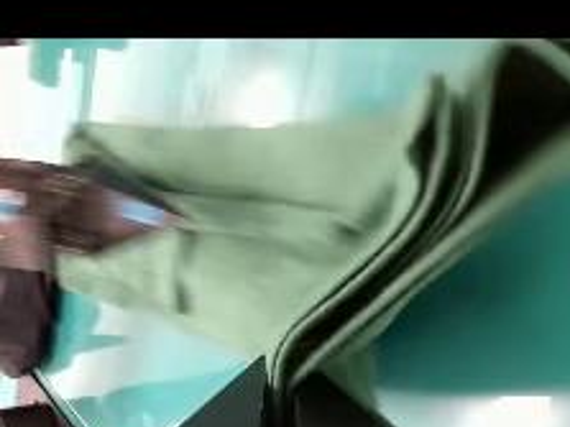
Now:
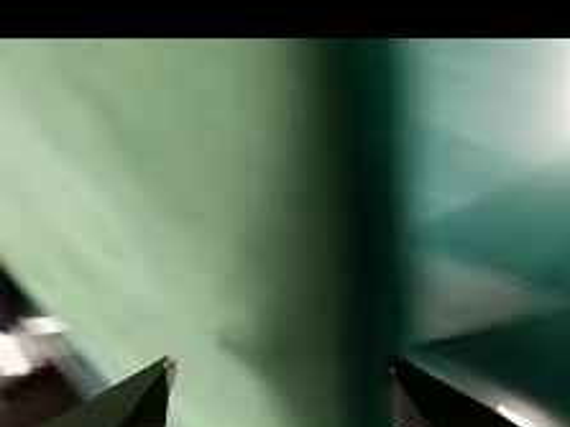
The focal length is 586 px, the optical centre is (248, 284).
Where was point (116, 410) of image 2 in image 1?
on the gripper
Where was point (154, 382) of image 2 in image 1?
on the gripper
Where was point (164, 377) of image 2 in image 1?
on the gripper
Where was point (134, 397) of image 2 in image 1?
on the gripper
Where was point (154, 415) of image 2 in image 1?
on the gripper
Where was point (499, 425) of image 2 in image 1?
on the gripper
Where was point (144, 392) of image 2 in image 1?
on the gripper
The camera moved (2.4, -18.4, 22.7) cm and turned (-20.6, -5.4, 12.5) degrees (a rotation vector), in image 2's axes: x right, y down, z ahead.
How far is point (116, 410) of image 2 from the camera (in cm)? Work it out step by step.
In image 1: it moves with the camera, so can't triangulate
Depth ≈ 12.9 cm
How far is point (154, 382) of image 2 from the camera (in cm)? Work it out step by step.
In image 1: it moves with the camera, so can't triangulate
Depth ≈ 14.7 cm
